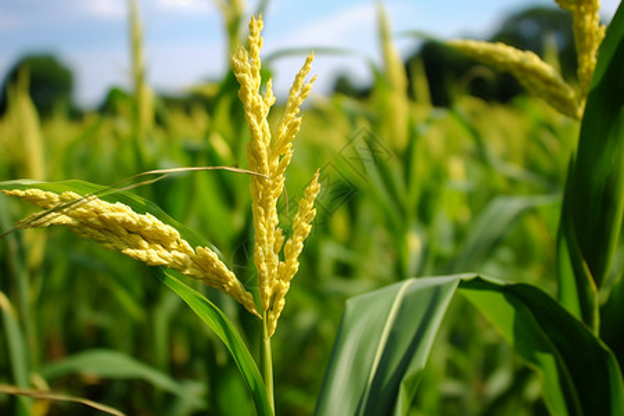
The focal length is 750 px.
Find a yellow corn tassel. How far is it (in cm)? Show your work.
Location: (271, 164)
Endpoints: (260, 17), (273, 330)
Apparent size = √((273 − 260)² + (330 − 17)²) = 313 px
Real size ≈ 24.0 cm
Depth = focal length × real size ÷ apparent size = 750 × 24.0 ÷ 313 = 57.5 cm
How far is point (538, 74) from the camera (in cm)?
73.5
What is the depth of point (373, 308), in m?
0.701
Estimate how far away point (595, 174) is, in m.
0.701
